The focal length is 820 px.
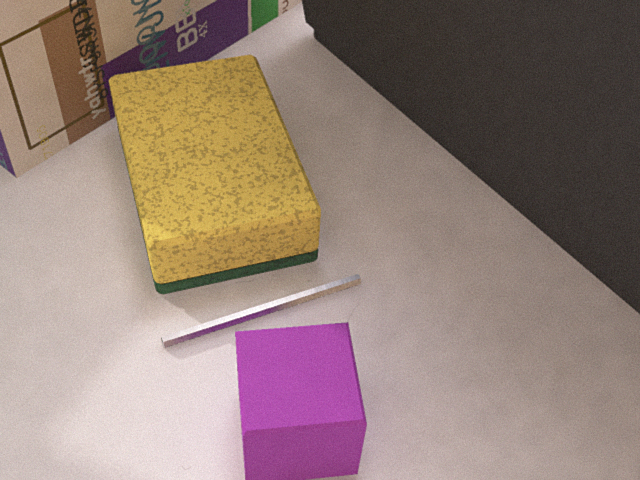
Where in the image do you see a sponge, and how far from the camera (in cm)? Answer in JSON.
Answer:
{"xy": [213, 173], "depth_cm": 32.0}

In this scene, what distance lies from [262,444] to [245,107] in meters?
0.154

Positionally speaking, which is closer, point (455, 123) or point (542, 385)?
point (542, 385)

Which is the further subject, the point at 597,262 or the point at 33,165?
the point at 33,165

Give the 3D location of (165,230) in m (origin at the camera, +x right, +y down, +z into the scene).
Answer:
(-0.057, -0.003, 0.300)

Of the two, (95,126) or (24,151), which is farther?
(95,126)

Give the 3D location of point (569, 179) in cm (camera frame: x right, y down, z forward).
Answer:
(9.4, -2.3, 30.8)

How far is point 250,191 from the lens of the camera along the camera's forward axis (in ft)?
1.032

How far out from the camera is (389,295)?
0.324 metres

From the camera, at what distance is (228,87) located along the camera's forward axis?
0.354 meters

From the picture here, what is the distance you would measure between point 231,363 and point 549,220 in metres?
0.143

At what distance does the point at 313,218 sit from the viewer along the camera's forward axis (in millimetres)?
311

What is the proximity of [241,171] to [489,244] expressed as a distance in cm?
10.8

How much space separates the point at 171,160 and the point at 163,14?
8.6 cm

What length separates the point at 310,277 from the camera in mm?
328

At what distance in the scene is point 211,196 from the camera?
0.312m

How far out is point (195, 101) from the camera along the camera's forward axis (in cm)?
34.7

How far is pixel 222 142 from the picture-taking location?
1.088 feet
